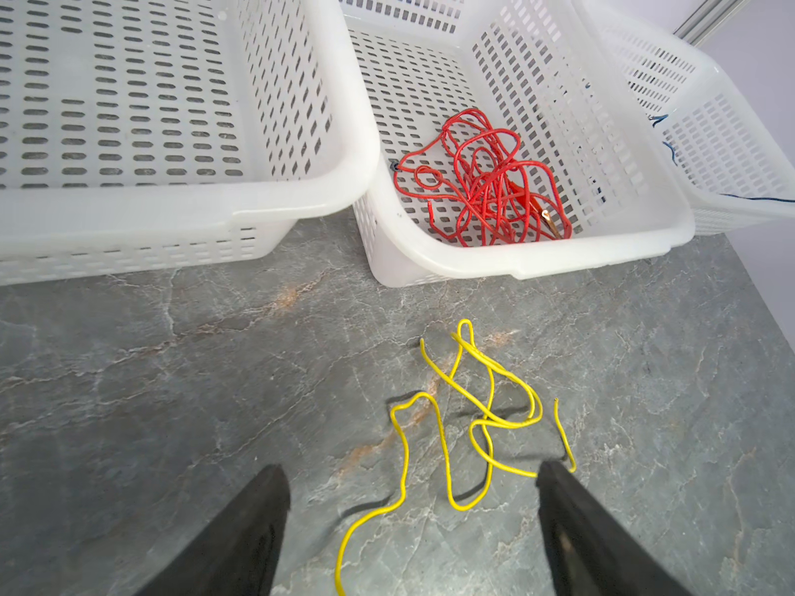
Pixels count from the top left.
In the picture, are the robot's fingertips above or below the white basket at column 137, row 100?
below
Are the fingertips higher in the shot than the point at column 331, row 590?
yes
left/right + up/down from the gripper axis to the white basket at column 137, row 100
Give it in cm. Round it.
17 centimetres left / 9 centimetres up
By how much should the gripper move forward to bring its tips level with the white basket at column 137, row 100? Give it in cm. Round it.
18 centimetres
